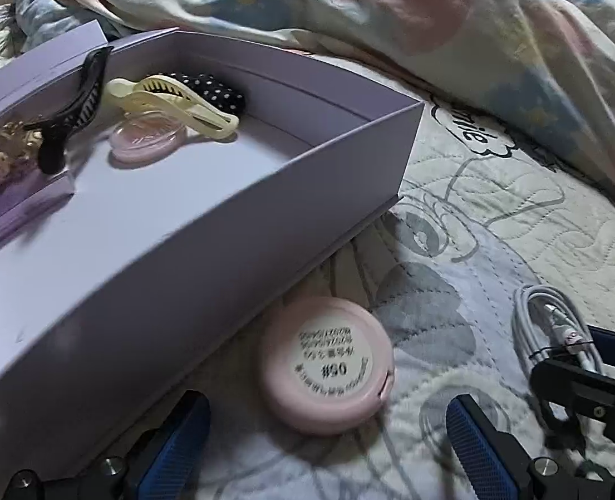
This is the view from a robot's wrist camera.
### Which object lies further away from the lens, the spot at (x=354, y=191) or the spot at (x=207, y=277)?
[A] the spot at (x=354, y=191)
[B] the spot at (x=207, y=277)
[A]

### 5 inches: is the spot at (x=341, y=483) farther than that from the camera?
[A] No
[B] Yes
[A]

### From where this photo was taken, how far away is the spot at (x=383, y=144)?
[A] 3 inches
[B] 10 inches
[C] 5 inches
[C]

